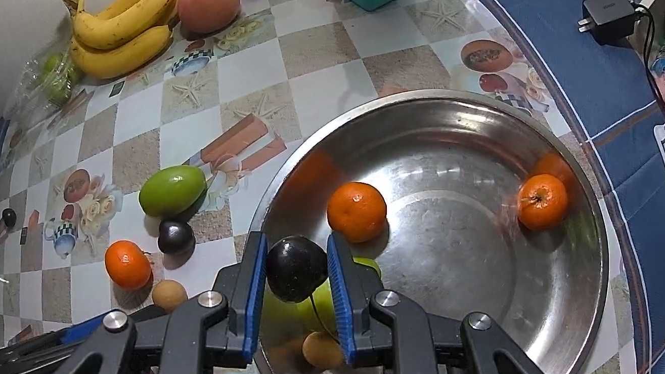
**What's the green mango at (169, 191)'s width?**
3.6 centimetres

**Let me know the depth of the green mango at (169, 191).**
21.8 centimetres

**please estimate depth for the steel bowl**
19.9 centimetres

